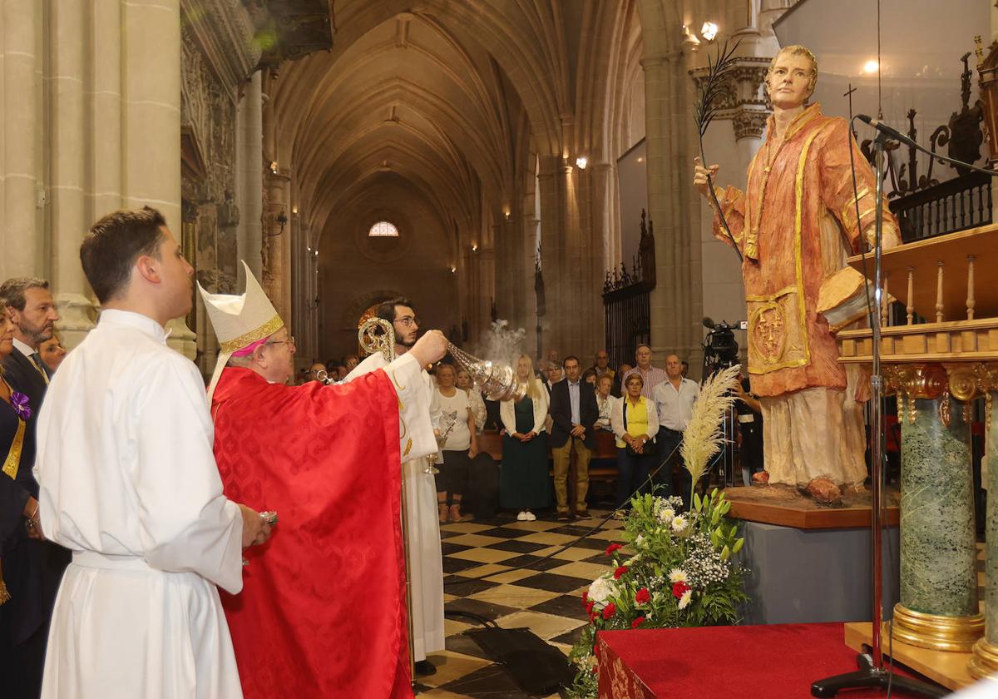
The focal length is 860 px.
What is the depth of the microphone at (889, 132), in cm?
225.2
